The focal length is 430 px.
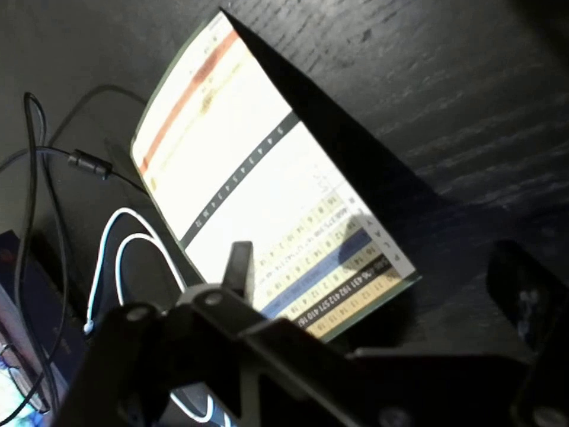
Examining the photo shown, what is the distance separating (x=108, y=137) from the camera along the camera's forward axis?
30.1 centimetres

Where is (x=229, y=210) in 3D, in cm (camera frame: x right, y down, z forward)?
(-2.6, -0.2, 20.7)

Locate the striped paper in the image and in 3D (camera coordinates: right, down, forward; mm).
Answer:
[242, 166], at (-19, -22, 200)

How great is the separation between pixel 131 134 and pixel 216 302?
203 millimetres

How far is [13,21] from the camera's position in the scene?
307mm

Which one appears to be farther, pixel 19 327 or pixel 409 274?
pixel 19 327

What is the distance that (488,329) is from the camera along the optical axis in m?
0.20

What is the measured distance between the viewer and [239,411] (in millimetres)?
102

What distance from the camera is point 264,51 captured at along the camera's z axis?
20.2 cm

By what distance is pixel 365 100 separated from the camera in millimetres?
184

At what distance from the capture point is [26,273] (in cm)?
43.4

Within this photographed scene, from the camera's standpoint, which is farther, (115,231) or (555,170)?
(115,231)

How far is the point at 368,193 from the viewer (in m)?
0.20

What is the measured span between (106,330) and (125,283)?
0.30 meters

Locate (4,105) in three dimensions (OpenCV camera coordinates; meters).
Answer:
(-0.232, -0.090, 0.365)

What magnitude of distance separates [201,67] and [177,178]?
0.06 metres

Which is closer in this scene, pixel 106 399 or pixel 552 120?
pixel 106 399

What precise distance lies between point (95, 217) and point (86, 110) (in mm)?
97
